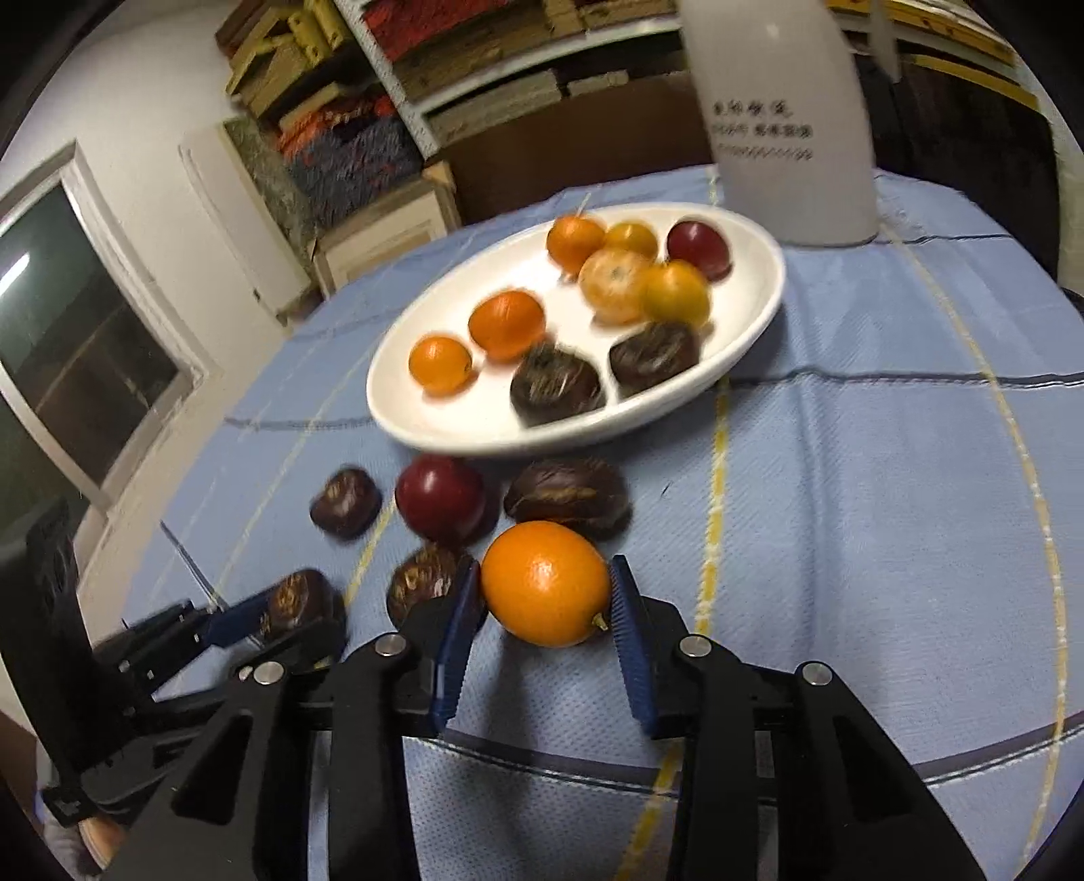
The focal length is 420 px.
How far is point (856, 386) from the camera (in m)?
0.147
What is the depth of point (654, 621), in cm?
8.7
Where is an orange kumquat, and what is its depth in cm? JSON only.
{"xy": [546, 583], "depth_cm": 11.2}
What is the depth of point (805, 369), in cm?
16.2
